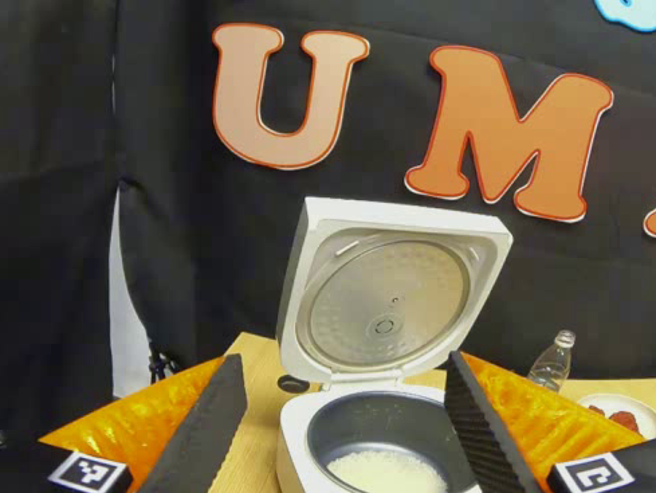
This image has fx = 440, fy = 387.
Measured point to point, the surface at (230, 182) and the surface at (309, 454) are 67.1 cm apart.
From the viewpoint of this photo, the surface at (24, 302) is 66.7 cm away.
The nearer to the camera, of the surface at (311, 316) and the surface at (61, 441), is the surface at (61, 441).
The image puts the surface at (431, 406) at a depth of 50.7 cm.
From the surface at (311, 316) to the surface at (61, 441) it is 36.7 cm.
